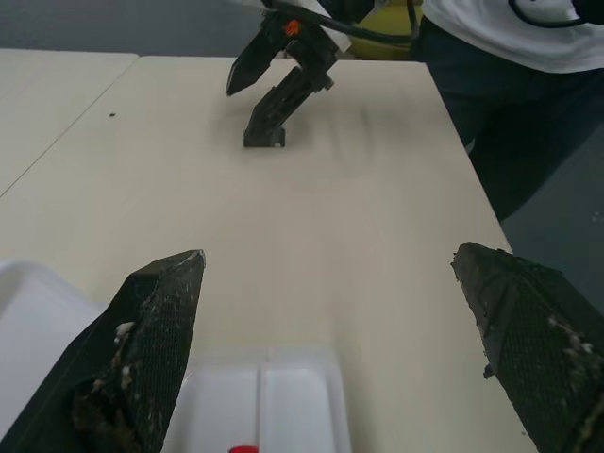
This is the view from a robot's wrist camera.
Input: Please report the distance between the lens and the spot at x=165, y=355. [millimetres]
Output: Approx. 74 mm.
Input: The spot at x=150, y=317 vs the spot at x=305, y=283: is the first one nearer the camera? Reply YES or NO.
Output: YES.
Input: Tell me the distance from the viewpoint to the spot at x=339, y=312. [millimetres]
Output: Approx. 211 mm.
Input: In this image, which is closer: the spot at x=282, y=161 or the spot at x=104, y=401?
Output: The spot at x=104, y=401.
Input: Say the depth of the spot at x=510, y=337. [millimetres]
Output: Approx. 76 mm.
